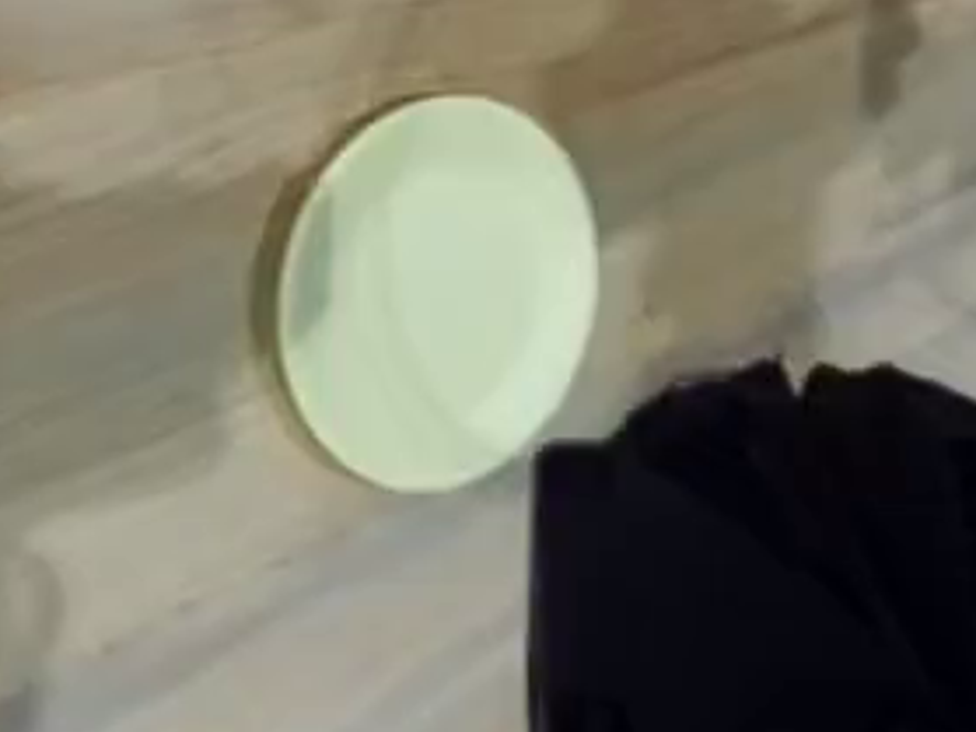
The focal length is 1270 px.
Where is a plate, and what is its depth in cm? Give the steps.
Pixel: (439, 253)
Edges: (435, 99), (435, 488)
Size in pixels = 488 - 99 = 389 px
Real size ≈ 11.5 cm
Depth = focal length * real size / size in pixels = 1270 * 11.5 / 389 = 37.5 cm
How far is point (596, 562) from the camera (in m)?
0.148
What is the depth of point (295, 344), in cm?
34.3
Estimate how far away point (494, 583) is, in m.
0.410
